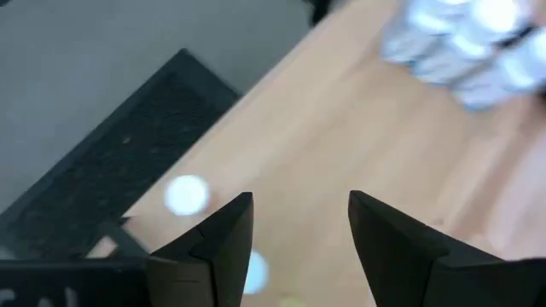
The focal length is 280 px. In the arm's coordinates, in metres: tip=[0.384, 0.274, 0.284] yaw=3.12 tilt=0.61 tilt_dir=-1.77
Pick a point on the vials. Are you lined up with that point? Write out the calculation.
Vials: at (415, 40)
Spot straight below the gripper: (268, 216)
Error right in the image ≈ 0.132 m
Error up in the image ≈ 0.158 m
Image right, in the arm's axes = (cos(yaw), sin(yaw)) = (cos(3.12), sin(3.12)) = (-1.000, 0.022)
Image up, in the arm's axes = (-sin(yaw), cos(yaw)) = (-0.022, -1.000)
Move = error right × image right + error up × image up = 0.132 × (-1.000, 0.022) + 0.158 × (-0.022, -1.000) = (-0.135, -0.155) m
Target = tip + move = (0.384, 0.274) + (-0.135, -0.155) = (0.249, 0.119) m
Distance to move = √((-0.135)² + (-0.155)²) = 0.206 m
Lined up (within 0.02 m)? 0.206 ≥ 0.02, so no
